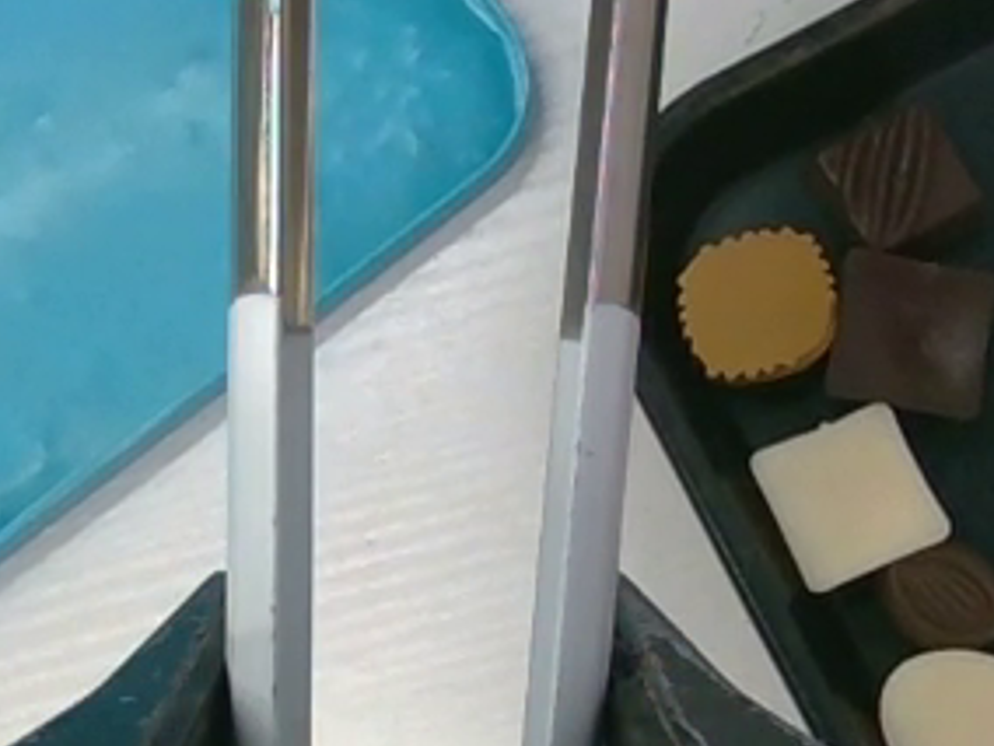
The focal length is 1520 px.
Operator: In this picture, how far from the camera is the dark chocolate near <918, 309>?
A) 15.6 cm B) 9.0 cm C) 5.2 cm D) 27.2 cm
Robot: D
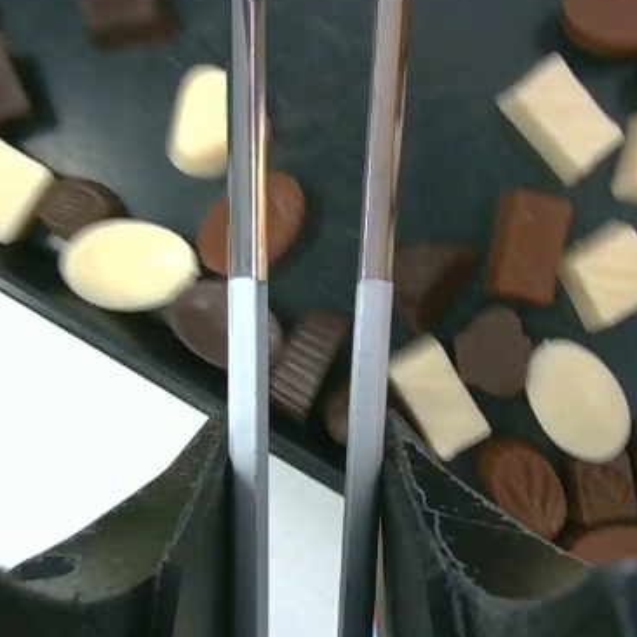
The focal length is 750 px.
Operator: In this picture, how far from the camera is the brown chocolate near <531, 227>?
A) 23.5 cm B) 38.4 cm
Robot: A
